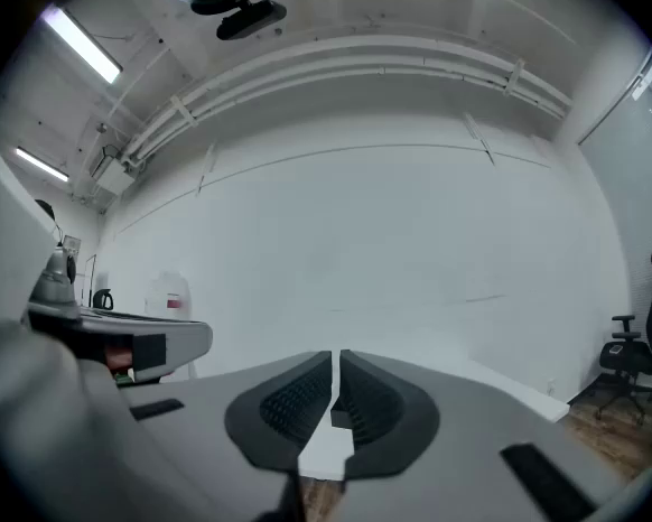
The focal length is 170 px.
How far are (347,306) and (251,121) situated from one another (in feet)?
6.67

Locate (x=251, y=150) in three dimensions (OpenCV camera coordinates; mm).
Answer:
(-658, -970, 1295)

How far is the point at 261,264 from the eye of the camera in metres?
0.99

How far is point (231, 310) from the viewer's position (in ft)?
3.16

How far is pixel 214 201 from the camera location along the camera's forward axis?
1.24 metres

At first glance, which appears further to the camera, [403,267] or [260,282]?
[260,282]

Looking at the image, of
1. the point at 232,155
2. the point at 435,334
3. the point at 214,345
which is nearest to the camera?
the point at 435,334

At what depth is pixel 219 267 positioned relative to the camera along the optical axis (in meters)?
1.06

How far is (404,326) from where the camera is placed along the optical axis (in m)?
0.74

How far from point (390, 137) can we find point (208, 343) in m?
1.44

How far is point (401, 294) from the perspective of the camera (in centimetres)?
78.4

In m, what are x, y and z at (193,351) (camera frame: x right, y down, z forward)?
(-0.086, 0.056, 0.085)

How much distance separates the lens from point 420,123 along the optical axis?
3.354 ft

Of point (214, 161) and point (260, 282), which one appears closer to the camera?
point (260, 282)

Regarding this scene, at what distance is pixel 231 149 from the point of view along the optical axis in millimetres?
1384

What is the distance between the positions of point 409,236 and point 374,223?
20.2 cm

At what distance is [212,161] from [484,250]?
2.35 metres

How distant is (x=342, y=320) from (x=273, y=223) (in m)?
0.71

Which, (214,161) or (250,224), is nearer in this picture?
(250,224)

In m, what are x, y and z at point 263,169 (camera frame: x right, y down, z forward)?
(-0.479, -0.701, 1.188)

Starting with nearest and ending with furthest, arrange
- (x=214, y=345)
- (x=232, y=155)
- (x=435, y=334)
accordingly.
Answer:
(x=435, y=334)
(x=214, y=345)
(x=232, y=155)

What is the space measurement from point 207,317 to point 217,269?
33.7 centimetres

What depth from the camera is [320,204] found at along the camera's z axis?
3.280ft
